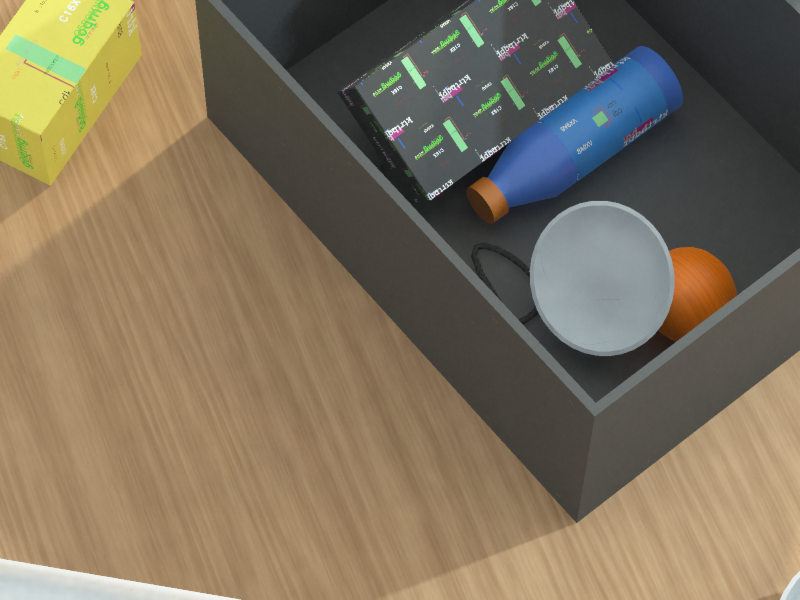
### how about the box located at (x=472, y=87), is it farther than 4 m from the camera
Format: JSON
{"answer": false}

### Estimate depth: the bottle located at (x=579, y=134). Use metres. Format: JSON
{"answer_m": 1.92}

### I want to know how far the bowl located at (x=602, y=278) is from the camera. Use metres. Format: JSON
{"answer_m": 1.88}

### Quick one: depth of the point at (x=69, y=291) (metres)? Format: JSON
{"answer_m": 1.93}

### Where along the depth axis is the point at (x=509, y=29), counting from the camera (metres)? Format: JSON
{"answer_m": 1.93}

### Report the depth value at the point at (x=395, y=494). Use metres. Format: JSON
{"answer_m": 1.86}

